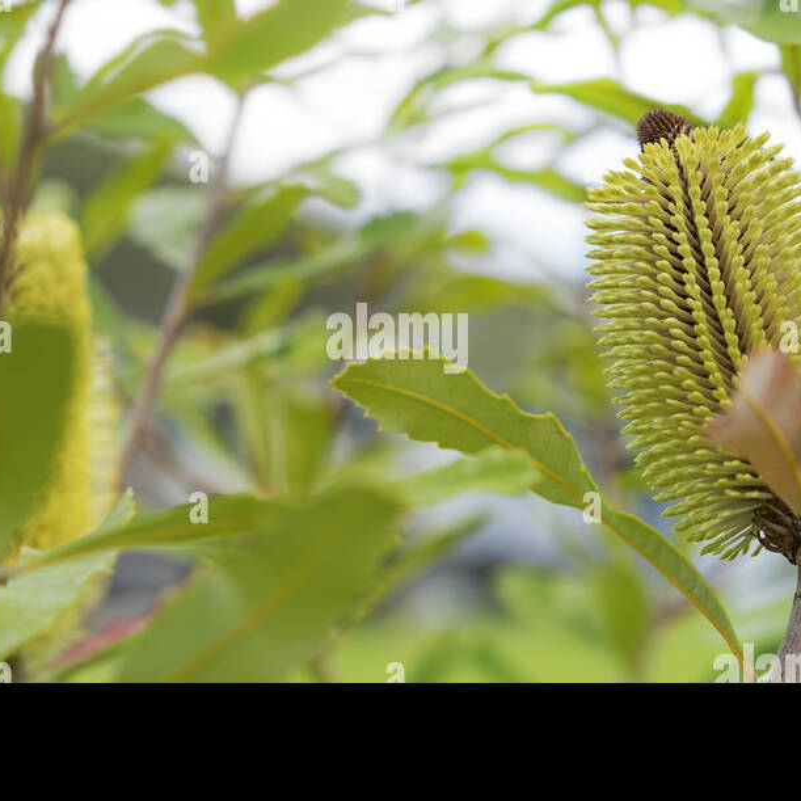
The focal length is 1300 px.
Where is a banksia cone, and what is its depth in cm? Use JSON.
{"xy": [705, 321], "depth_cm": 29.6}
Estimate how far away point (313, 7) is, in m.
0.348
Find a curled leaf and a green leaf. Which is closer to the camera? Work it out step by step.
Curled leaf: at (776, 431), depth ≈ 26.3 cm
Green leaf: at (521, 433), depth ≈ 29.7 cm
Compare the depths: 26.3 < 29.7
Closer to the camera: curled leaf
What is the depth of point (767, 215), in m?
0.304
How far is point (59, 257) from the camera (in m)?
0.396
